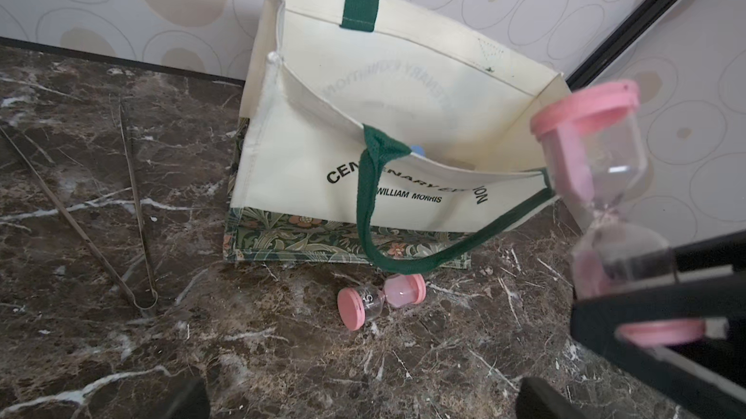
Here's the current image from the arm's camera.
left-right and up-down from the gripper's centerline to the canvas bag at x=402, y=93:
right: 2.0 inches and up: 1.3 inches
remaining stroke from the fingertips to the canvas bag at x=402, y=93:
13.7 inches
